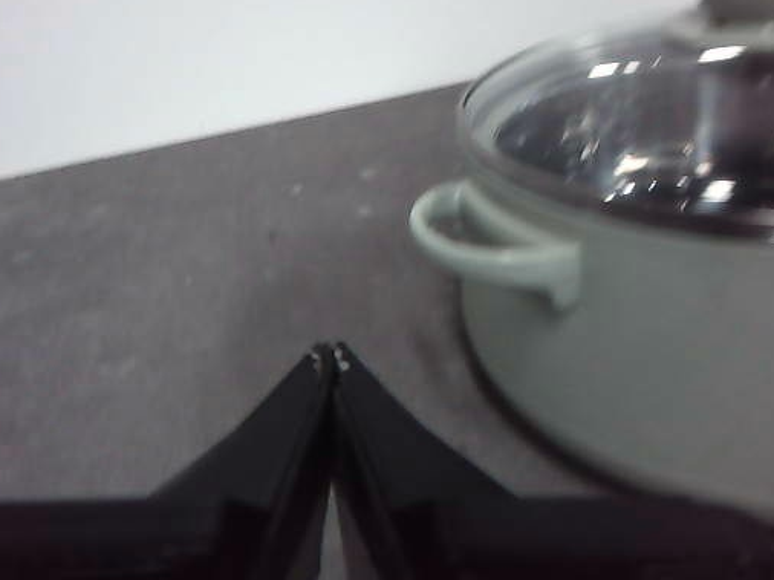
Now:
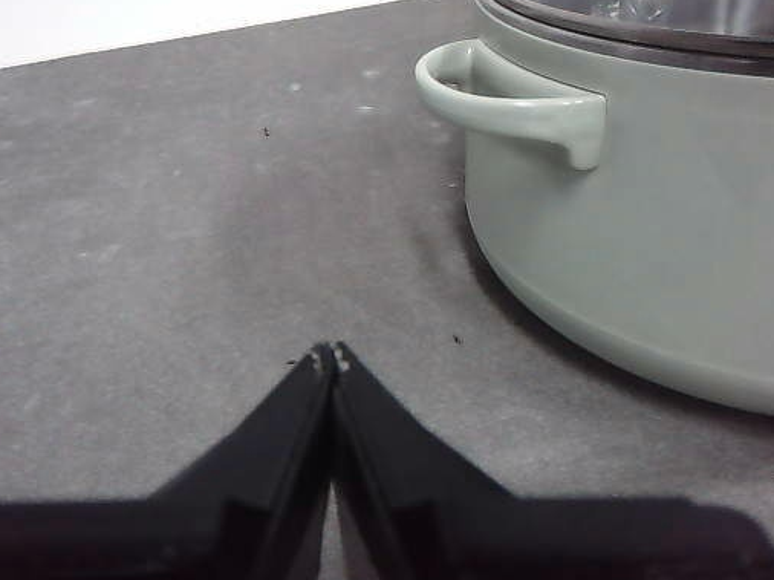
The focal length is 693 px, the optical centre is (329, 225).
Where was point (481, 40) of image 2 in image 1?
[467, 183]
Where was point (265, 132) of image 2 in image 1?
[271, 237]
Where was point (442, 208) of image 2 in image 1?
[443, 313]
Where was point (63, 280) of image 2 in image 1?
[85, 397]
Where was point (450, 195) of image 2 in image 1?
[450, 299]
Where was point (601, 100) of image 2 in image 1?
[575, 247]
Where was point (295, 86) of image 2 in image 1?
[298, 188]
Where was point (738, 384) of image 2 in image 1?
[719, 498]
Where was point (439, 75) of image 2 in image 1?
[431, 218]
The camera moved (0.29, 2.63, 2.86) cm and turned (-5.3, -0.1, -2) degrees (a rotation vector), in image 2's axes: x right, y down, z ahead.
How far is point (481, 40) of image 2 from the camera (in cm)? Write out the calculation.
Match in image 1: (467, 183)
Lens distortion: small
With the camera's turn undone = (467, 183) rotated by (5.3, 0.1, 2) degrees = (472, 123)
Disparity in y = 123 - 40 = 83 px
Pixels from centre = 123 - 225 = -102 px
Depth = (focal length · move down - pixels from centre · move ahead) / disparity = (693 · 2.63 - (-102) · 2.86) / 83 = (1822.59 - (-291.72)) / 83 = 2114.31 / 83 = 25.5 cm
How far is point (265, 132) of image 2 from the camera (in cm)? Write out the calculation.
Match in image 1: (271, 237)
Lens distortion: small
With the camera's turn undone = (271, 237) rotated by (5.3, 0.1, 2) degrees = (273, 171)
Disparity in y = 171 - 132 = 39 px
Pixels from centre = 171 - 225 = -54 px
Depth = (focal length · move down - pixels from centre · move ahead) / disparity = (693 · 2.63 - (-54) · 2.86) / 39 = (1822.59 - (-154.44)) / 39 = 1977.03 / 39 = 50.7 cm
